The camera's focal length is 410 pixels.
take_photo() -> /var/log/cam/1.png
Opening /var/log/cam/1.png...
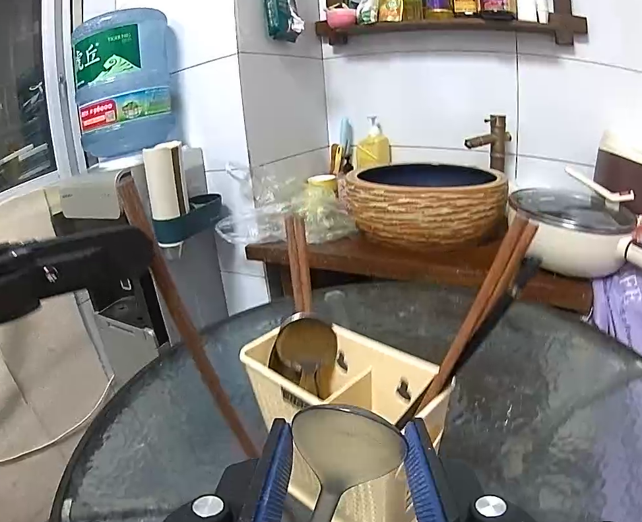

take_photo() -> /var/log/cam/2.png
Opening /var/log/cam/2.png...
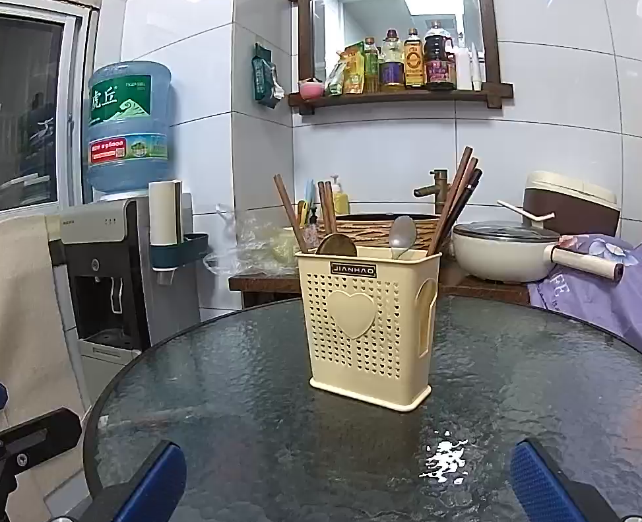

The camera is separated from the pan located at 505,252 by 873 mm.
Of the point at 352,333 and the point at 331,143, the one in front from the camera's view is the point at 352,333.
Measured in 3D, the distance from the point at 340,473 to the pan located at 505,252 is 731 mm.
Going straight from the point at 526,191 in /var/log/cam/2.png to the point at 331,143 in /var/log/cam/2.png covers 701 mm.
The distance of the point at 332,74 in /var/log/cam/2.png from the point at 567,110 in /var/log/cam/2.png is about 814 mm.
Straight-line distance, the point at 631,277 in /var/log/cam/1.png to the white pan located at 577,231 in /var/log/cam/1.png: 149 mm.
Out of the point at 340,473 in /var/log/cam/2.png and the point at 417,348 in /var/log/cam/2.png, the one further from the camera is the point at 417,348 in /var/log/cam/2.png.
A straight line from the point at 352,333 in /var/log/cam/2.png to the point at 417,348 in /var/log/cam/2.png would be 69 mm long.
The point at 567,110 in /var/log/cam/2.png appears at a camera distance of 1129 mm.
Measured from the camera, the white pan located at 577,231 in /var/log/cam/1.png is 625 mm away.
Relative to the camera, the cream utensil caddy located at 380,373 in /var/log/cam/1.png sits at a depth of 286 mm.
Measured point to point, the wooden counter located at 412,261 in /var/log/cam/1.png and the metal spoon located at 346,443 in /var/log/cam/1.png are 715 mm apart.
